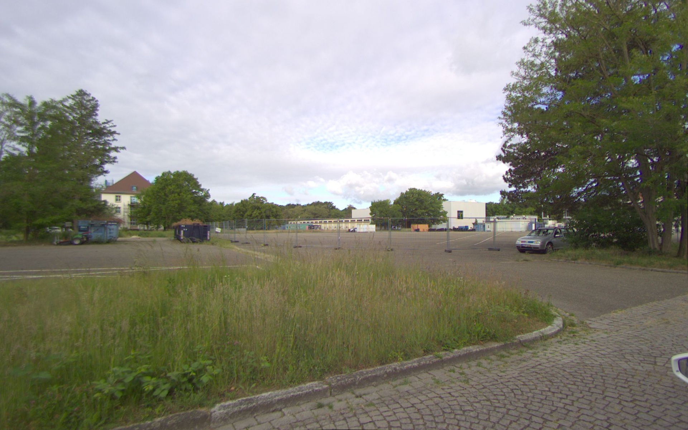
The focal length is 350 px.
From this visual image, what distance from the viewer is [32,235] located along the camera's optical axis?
24.3 m

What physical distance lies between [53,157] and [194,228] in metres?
10.7

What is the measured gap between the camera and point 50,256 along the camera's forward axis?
14.0m

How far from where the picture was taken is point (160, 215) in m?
73.4

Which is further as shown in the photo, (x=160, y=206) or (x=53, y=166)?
(x=160, y=206)

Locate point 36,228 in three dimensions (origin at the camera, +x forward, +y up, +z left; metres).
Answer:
(24.39, -0.69, 21.44)

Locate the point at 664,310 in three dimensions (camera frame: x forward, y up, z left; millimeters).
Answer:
(6719, -1693, -6057)

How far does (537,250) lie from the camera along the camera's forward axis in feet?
66.1

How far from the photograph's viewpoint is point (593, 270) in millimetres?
11751

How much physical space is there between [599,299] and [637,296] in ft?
3.84

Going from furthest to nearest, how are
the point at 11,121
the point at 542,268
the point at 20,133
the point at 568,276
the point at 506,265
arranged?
the point at 20,133, the point at 11,121, the point at 506,265, the point at 542,268, the point at 568,276

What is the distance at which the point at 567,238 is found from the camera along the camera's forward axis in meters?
17.5

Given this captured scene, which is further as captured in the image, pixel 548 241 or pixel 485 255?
pixel 548 241

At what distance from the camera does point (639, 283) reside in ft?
30.5

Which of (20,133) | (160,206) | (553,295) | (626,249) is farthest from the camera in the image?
(160,206)

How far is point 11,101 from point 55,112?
2.22 metres

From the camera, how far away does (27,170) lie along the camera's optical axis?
2430 centimetres

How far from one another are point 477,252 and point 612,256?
236 inches

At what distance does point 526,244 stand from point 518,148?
7072 millimetres

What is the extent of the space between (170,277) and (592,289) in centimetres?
951

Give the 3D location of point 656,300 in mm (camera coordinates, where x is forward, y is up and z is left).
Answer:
(7558, -1694, -6631)

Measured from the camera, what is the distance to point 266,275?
7.06m

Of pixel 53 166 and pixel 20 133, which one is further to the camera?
pixel 20 133
